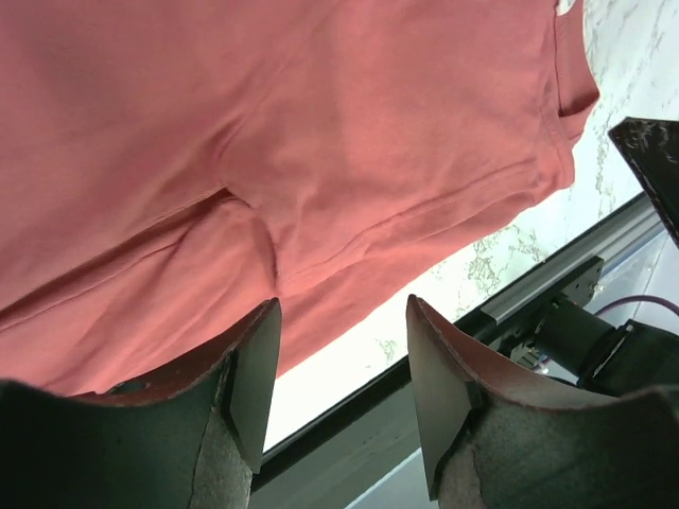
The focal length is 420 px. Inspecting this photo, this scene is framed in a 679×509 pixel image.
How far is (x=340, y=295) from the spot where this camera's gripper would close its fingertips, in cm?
9.1

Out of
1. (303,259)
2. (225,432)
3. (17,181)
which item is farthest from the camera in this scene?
(303,259)

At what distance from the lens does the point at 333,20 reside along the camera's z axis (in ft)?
0.56

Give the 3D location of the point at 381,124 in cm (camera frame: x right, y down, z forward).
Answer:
(1.8, -6.6, 20.7)

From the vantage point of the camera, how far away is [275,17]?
0.16 m

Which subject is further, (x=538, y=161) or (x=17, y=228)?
(x=538, y=161)

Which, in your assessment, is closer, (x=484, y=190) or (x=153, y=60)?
(x=153, y=60)

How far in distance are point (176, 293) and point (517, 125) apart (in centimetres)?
22.2

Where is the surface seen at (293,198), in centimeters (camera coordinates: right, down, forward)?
(-2.5, -2.8, 20.0)

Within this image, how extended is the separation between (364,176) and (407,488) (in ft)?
1.31

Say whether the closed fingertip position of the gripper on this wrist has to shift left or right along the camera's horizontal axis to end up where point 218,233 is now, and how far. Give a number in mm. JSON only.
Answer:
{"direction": "left", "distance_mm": 53}

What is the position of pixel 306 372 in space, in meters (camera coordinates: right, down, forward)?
(-0.026, 0.076, 0.271)

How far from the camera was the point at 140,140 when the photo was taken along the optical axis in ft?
0.49

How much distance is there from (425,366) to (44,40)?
14.8 cm

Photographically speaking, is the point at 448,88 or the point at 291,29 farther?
the point at 448,88

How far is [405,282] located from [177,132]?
0.17 m

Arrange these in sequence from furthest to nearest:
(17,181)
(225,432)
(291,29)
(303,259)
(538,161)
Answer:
1. (538,161)
2. (303,259)
3. (291,29)
4. (17,181)
5. (225,432)

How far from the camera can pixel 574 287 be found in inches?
17.90

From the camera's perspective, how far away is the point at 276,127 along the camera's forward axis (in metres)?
0.18

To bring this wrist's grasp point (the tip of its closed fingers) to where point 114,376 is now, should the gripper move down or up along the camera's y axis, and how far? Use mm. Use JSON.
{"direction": "down", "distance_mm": 36}

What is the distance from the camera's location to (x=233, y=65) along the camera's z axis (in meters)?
0.16

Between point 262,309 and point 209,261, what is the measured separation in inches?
2.45

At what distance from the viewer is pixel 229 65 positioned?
157mm

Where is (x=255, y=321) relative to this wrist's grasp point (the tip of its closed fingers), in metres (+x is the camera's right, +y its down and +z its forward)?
(-0.024, 0.000, -0.031)

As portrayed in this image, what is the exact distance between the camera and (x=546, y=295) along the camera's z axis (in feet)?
1.40

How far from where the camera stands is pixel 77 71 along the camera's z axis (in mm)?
132

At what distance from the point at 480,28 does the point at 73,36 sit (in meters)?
0.19
